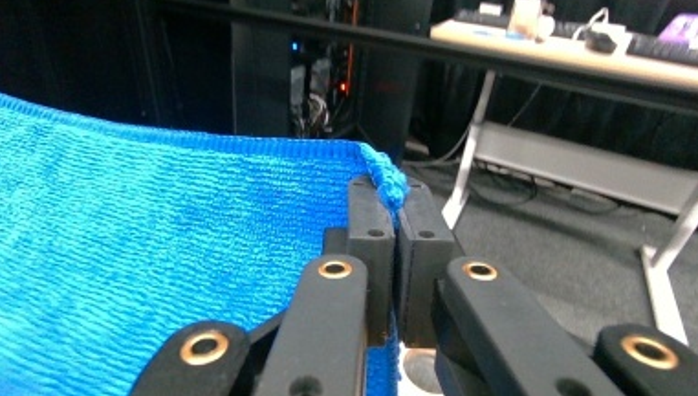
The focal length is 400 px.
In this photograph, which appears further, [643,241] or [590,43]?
[643,241]

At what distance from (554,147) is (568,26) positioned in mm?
440

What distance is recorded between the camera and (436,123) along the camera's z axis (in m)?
1.906

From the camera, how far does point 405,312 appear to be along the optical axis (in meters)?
0.084

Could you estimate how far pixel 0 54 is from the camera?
3.343 feet

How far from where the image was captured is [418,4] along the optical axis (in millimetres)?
1308

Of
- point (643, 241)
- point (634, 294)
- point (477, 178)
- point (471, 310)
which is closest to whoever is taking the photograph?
point (471, 310)

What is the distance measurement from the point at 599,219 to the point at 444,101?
831mm

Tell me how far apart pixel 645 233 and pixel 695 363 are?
193.9 cm

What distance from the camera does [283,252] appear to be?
178 millimetres

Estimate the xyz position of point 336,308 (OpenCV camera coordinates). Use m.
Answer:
(-0.002, 0.017, 0.063)

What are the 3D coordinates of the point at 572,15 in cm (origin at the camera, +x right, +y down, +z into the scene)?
(85.6, -69.8, 150.0)

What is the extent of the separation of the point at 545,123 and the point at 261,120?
120.2 cm

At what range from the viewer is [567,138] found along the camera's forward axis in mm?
1703

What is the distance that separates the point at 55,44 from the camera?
1115mm

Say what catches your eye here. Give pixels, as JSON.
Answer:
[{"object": "blue towel", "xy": [145, 241]}]

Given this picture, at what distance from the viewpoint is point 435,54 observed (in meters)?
0.867

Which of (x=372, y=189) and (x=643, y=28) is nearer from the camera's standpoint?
(x=372, y=189)
